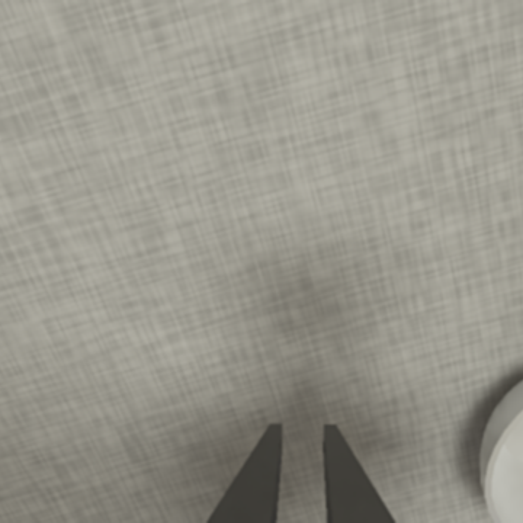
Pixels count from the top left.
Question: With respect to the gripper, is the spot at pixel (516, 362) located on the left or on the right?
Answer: Right.

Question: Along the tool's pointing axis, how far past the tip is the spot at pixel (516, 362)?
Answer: About 3.9 inches.

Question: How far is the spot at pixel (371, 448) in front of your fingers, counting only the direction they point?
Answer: About 4.0 inches.

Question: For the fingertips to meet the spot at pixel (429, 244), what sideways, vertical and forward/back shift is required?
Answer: 2.3 inches right, then 1.7 inches up, then 3.5 inches forward.

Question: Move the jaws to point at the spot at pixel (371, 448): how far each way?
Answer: 1.4 inches right, then 2.7 inches down.

